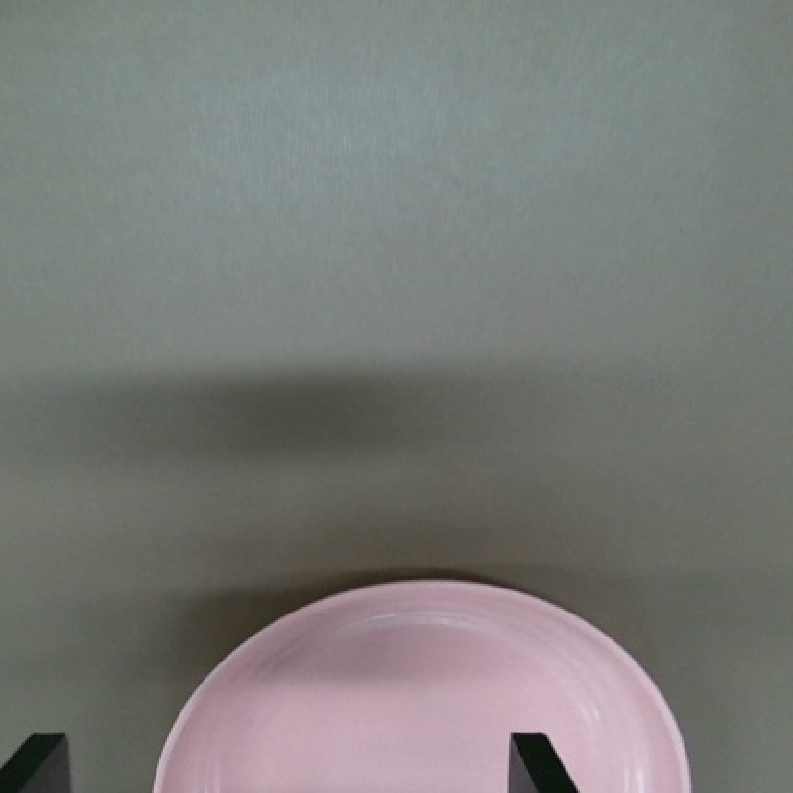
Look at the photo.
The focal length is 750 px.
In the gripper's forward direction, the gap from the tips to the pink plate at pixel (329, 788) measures 12.2 cm.
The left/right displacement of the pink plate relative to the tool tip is 0.7 cm right.
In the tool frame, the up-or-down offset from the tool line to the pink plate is 7.4 cm down.
